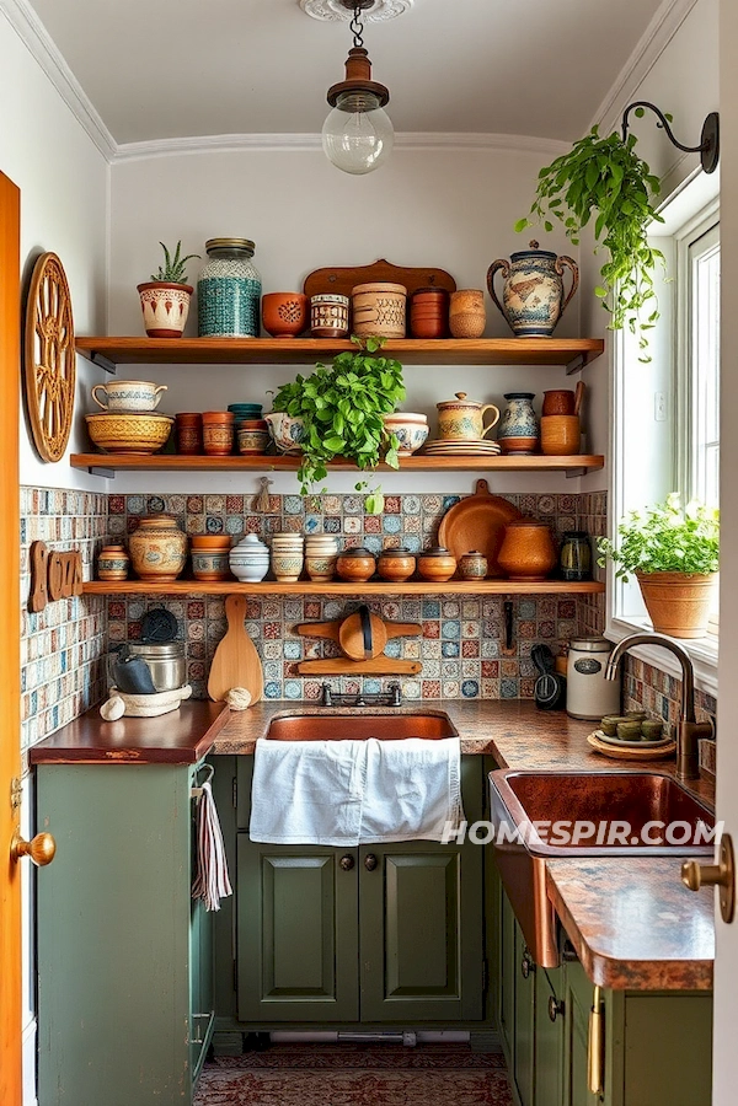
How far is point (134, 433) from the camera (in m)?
2.893
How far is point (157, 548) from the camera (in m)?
3.051
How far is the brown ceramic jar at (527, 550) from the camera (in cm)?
308.4
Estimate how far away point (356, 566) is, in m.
3.072
